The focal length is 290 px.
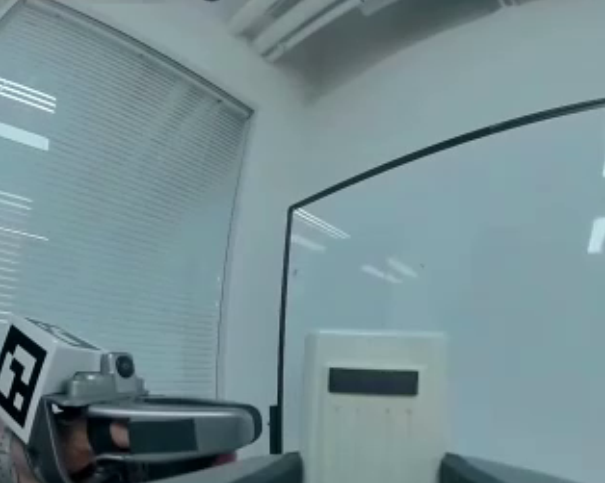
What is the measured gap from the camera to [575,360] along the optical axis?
0.918ft

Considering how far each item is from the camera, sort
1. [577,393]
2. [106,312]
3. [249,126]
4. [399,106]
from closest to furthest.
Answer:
[577,393] < [106,312] < [399,106] < [249,126]

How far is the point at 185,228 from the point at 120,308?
14.27 inches

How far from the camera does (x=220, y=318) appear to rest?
1.067 metres

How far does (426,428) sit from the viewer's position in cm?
8.4

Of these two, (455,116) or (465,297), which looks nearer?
(465,297)

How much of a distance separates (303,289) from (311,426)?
0.676 m

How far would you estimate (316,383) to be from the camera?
0.102 m

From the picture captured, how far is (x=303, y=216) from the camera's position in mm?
865

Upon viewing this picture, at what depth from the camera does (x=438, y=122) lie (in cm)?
100.3

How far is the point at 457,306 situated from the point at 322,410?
44.6 centimetres

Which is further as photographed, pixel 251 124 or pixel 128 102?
pixel 251 124

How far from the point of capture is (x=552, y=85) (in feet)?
2.357

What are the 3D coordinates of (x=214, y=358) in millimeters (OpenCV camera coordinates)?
(-334, 413, 1010)

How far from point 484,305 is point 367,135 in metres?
1.013

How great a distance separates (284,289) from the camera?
0.831 metres

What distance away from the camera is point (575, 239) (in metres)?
0.341

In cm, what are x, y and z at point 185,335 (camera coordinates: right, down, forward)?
(-41.4, 30.9, 97.1)

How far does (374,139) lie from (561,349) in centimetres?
108.6

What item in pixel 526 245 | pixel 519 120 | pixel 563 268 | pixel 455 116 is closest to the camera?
pixel 563 268

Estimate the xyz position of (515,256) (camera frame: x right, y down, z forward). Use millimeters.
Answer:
(351, 11, 406)

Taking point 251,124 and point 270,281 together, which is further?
point 251,124

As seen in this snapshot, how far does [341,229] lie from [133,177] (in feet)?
2.513
